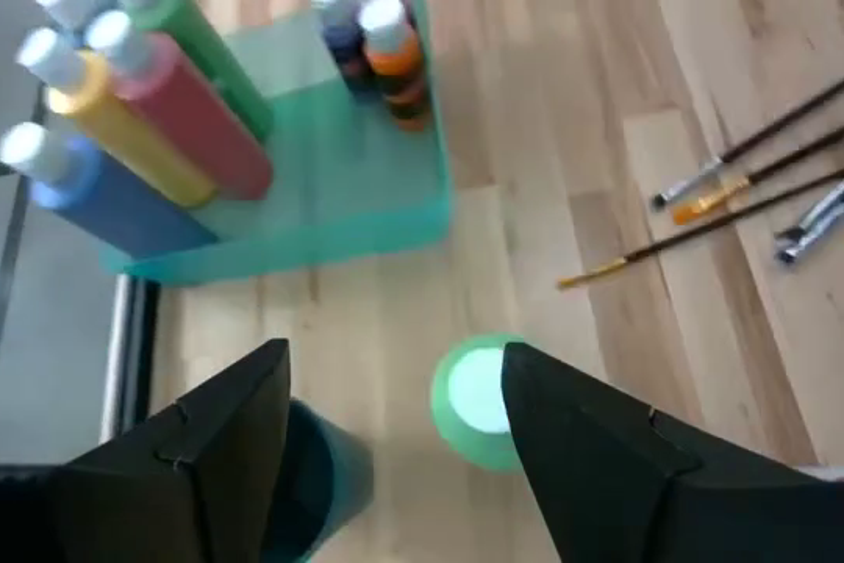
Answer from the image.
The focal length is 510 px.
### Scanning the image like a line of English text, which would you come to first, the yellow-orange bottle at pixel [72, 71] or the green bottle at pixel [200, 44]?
the yellow-orange bottle

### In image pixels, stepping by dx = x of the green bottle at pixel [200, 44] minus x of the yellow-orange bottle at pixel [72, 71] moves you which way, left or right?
right

